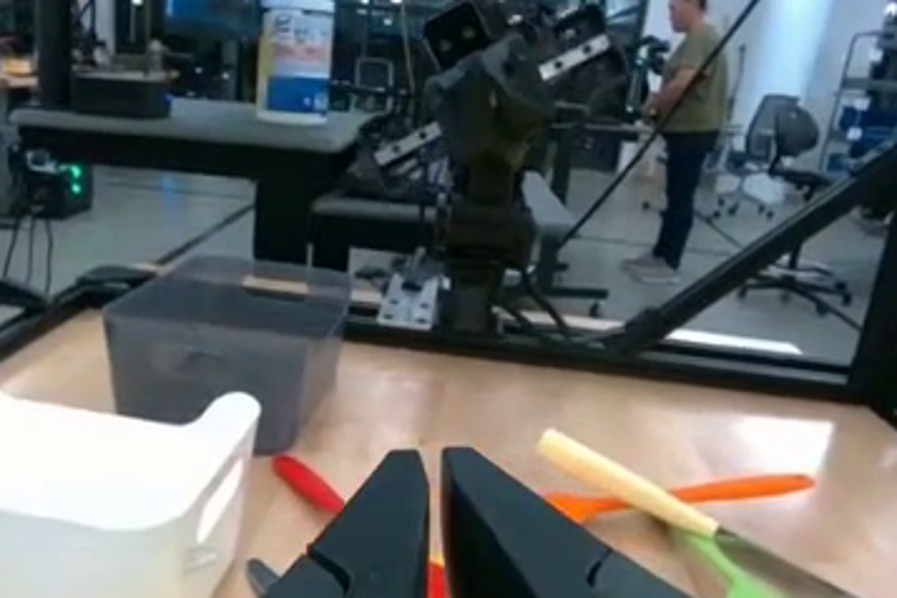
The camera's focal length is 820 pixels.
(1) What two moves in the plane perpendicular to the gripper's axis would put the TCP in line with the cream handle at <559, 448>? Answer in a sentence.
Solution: Move the gripper 12 centimeters to the right and 18 centimeters down.
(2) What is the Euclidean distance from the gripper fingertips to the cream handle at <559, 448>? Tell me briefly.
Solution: The cream handle at <559, 448> is 41 centimeters away.
